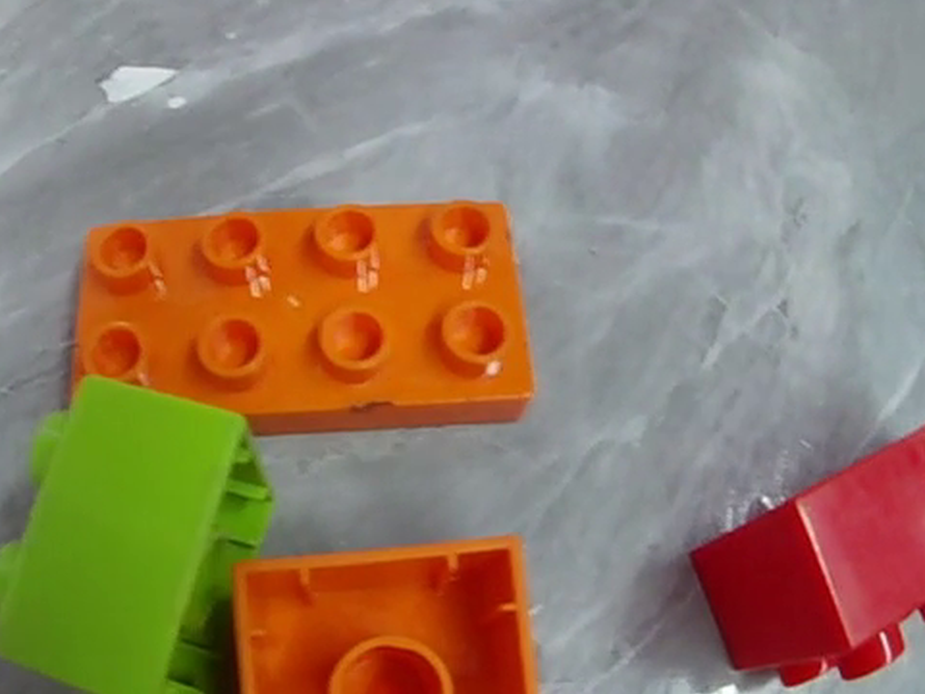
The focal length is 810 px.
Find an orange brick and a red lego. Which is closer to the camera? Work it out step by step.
Orange brick: pixel (353, 317), depth ≈ 10.5 cm
Red lego: pixel (814, 585), depth ≈ 7.9 cm
Depths: 7.9 < 10.5
Answer: red lego
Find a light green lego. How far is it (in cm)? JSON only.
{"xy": [112, 588], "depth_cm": 7.6}
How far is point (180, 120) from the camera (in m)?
0.131
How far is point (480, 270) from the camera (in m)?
0.112
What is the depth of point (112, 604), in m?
0.075
